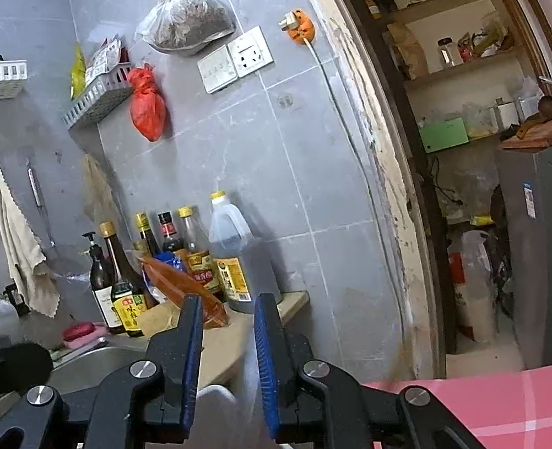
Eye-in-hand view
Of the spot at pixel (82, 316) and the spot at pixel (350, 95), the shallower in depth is the spot at pixel (350, 95).
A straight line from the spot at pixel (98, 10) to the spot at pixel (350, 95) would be 82.2 centimetres long.
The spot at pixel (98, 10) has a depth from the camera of 79.0 centimetres.
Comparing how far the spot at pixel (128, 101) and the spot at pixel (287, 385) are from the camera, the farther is the spot at pixel (128, 101).
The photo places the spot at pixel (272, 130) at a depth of 64.5 centimetres.
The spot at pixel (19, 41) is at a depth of 68.9 centimetres.
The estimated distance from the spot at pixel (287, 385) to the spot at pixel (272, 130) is 61.1 centimetres.
